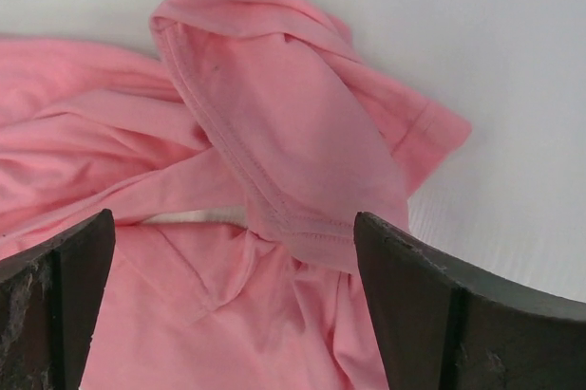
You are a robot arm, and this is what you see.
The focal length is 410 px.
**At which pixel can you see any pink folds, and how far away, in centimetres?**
<31, 124>, 23 centimetres

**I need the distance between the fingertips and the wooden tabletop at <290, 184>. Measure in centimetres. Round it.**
I can't spot any wooden tabletop.

